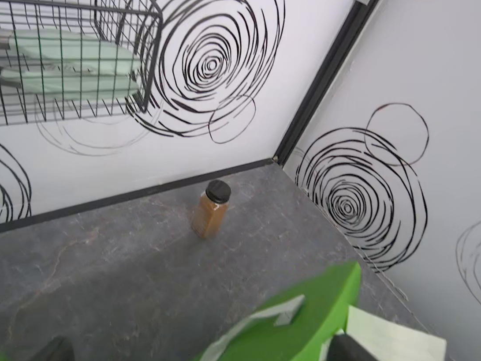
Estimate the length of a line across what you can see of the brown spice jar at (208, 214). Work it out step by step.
Real span ≈ 11.1 cm
Edges: (200, 236), (222, 181)
Span in pixels = √((222 - 200)² + (236 - 181)²) = 59 px
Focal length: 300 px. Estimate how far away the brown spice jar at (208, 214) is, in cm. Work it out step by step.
Distance from the camera = focal length × real span / span in pixels = 300 × 11.1 / 59 = 56.4 cm
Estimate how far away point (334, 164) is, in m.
0.72
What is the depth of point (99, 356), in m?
0.39
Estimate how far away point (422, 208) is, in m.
0.58
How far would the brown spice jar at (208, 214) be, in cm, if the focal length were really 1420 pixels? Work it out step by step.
Distance from the camera = focal length × real span / span in pixels = 1420 × 11.1 / 59 = 267.2 cm
